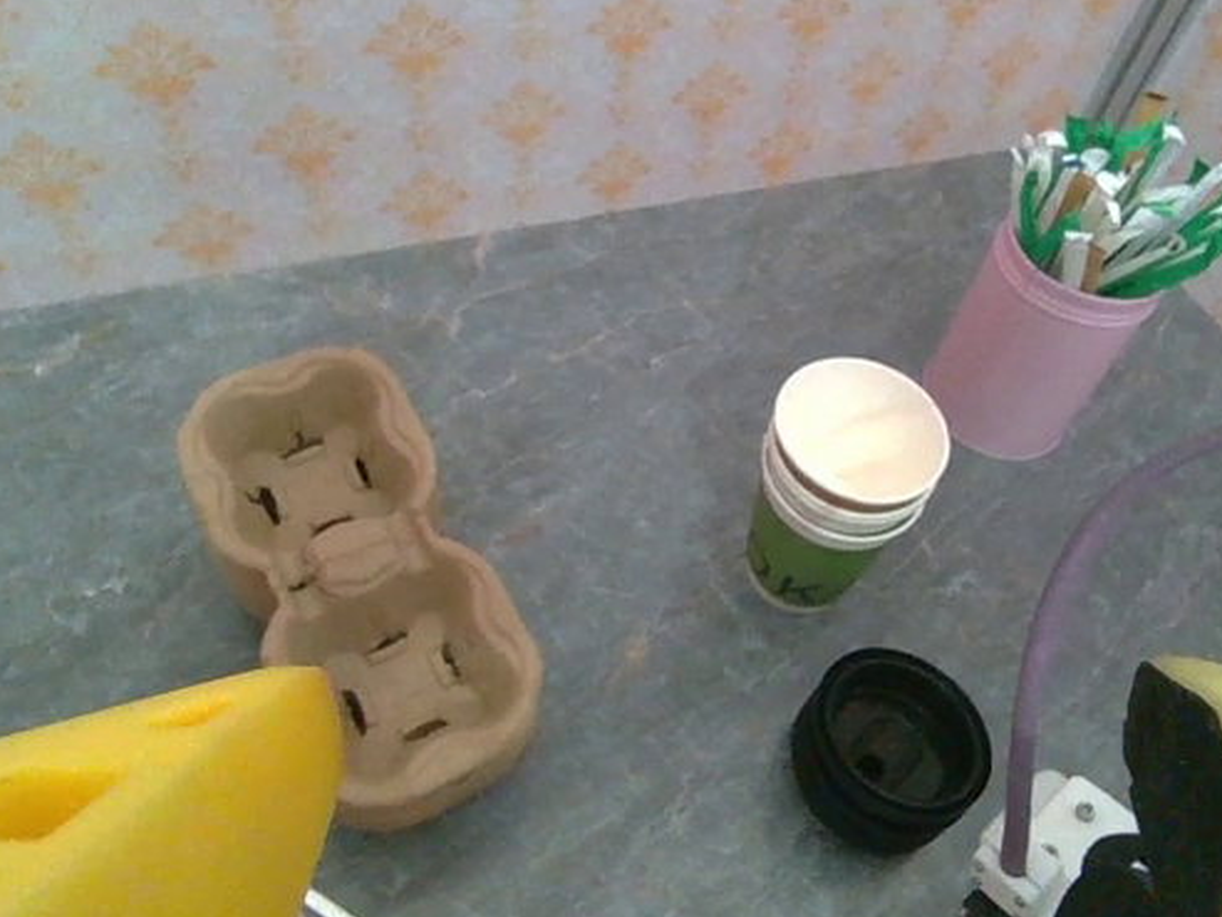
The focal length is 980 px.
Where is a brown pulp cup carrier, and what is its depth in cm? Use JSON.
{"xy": [308, 459], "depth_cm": 49.2}
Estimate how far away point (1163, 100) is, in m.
0.57
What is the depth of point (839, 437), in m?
0.47
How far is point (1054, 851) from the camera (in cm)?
29.7
